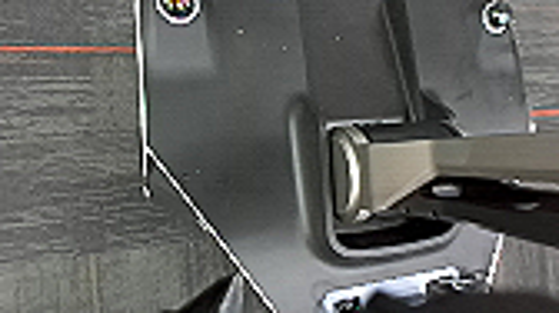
Input: Camera-to-spot at pixel x=397, y=28 range?
Output: 20.1 inches
Input: If you measured straight from the spot at pixel x=500, y=108 to the spot at pixel x=351, y=171 with a ruler, what would you get?
Output: 14.3 inches
Input: What distance separates the spot at pixel x=257, y=221 from the camera?
Output: 15.6 inches
